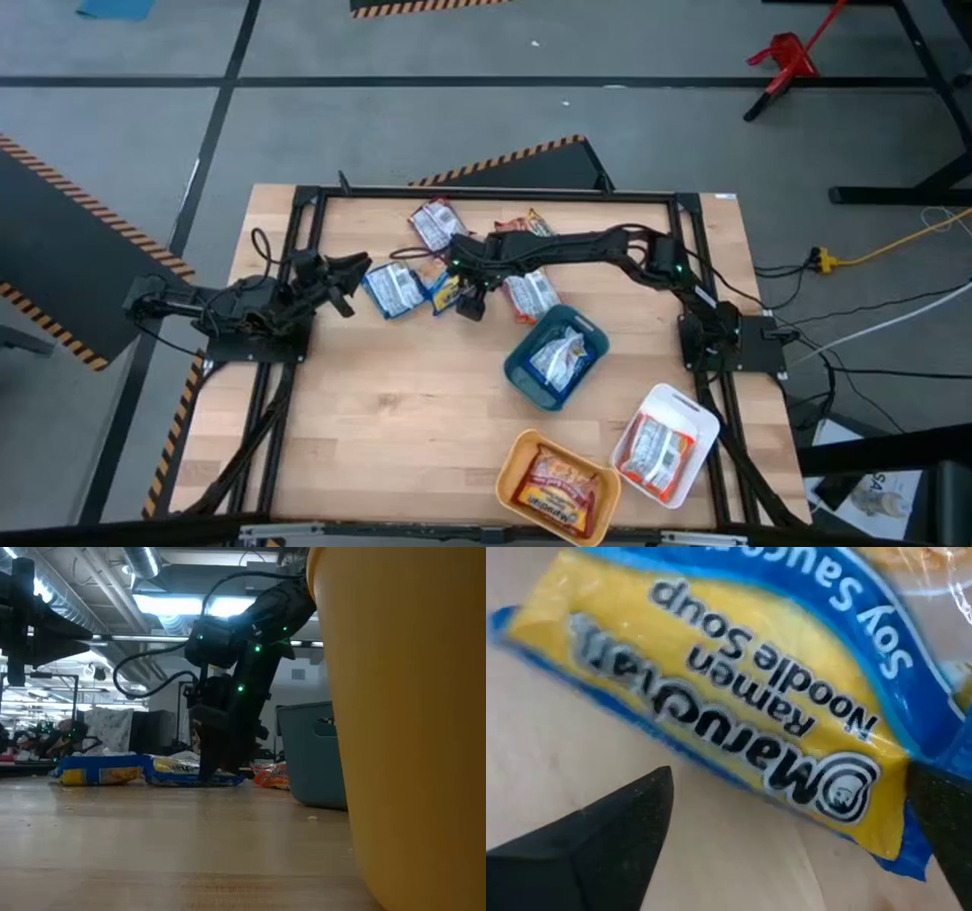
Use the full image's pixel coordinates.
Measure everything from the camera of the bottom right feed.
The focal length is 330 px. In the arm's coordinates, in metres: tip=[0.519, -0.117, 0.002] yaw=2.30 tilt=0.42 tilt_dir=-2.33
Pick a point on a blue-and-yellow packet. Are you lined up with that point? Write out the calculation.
Blue-and-yellow packet: pixel (739, 719)
Spot straight below the gripper: (791, 785)
Error right in the image ≈ -0.015 m
Error up in the image ≈ 0.020 m
Image right, in the arm's axes = (cos(yaw), sin(yaw)) = (cos(2.30), sin(2.30)) = (-0.666, 0.746)
Image up, in the arm's axes = (-sin(yaw), cos(yaw)) = (-0.746, -0.666)
Move = error right × image right + error up × image up = -0.015 × (-0.666, 0.746) + 0.020 × (-0.746, -0.666) = (-0.005, -0.025) m
New position = tip + move = (0.519, -0.117) + (-0.005, -0.025) = (0.514, -0.142) m
Distance to move = √((-0.005)² + (-0.025)²) = 0.025 m
Lined up (within 0.02 m)? 0.025 ≥ 0.02, so no
